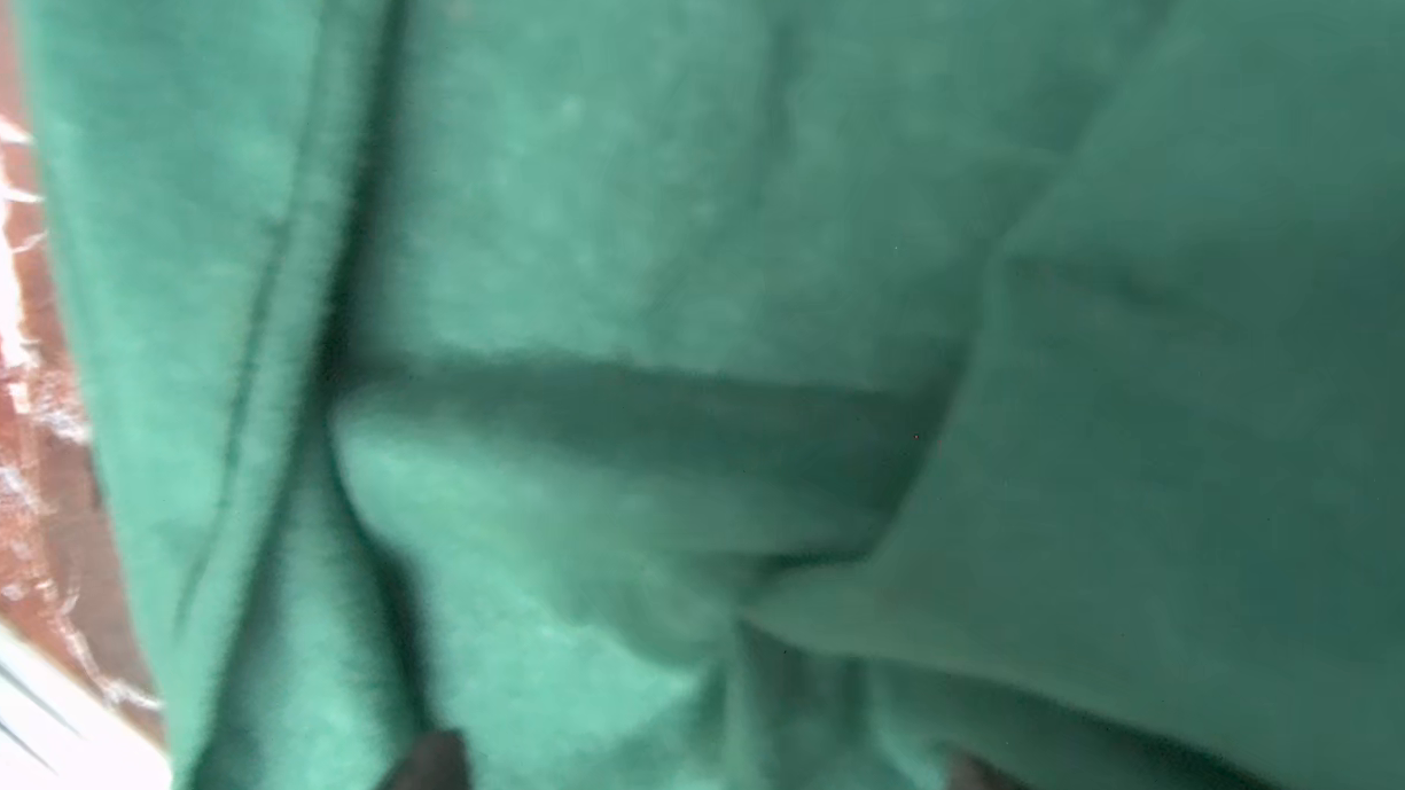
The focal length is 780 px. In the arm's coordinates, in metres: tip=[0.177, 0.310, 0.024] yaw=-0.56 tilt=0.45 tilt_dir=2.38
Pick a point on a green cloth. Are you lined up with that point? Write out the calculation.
Green cloth: pixel (936, 194)
Going straight down, the gripper lands at: (713, 722)
Error right in the picture: about 0.019 m
Error up in the picture: about 0.065 m
Picture right, in the arm's axes = (cos(yaw), sin(yaw)) = (cos(-0.56), sin(-0.56)) = (0.847, -0.531)
Picture up, in the arm's axes = (-sin(yaw), cos(yaw)) = (0.531, 0.847)
Move = error right * picture right + error up * picture up = 0.019 * (0.847, -0.531) + 0.065 * (0.531, 0.847) = (0.051, 0.045) m
Target = tip + move = (0.177, 0.310) + (0.051, 0.045) = (0.228, 0.355) m
Distance to move = sqrt(0.051^2 + 0.045^2) = 0.068 m
Lined up (within 0.02 m)? 0.068 >= 0.02, so no
